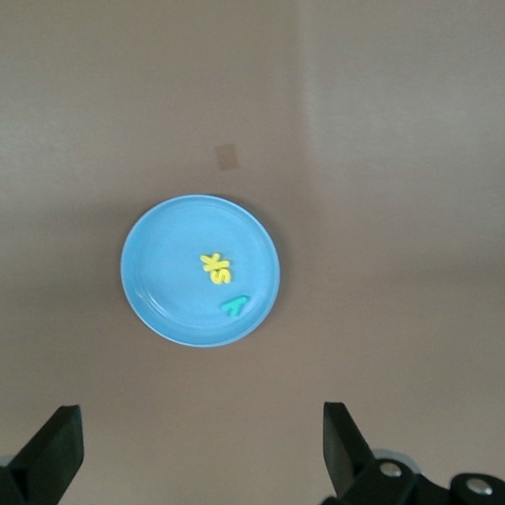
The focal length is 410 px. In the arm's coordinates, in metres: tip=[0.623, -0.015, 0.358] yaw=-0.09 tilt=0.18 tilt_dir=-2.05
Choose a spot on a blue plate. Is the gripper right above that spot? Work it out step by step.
Blue plate: pixel (166, 276)
Spot straight below the gripper: (241, 233)
Error right in the image ≈ -0.099 m
Error up in the image ≈ -0.056 m
Image right, in the arm's axes = (cos(yaw), sin(yaw)) = (cos(-0.09), sin(-0.09)) = (0.996, -0.090)
Image up, in the arm's axes = (-sin(yaw), cos(yaw)) = (0.090, 0.996)
Move = error right * image right + error up * image up = -0.099 * (0.996, -0.090) + (-0.056) * (0.090, 0.996) = (-0.104, -0.047) m
Target = tip + move = (0.623, -0.015) + (-0.104, -0.047) = (0.519, -0.062) m
Distance to move = sqrt((-0.104)^2 + (-0.047)^2) = 0.114 m
Lined up (within 0.02 m)? 0.114 >= 0.02, so no
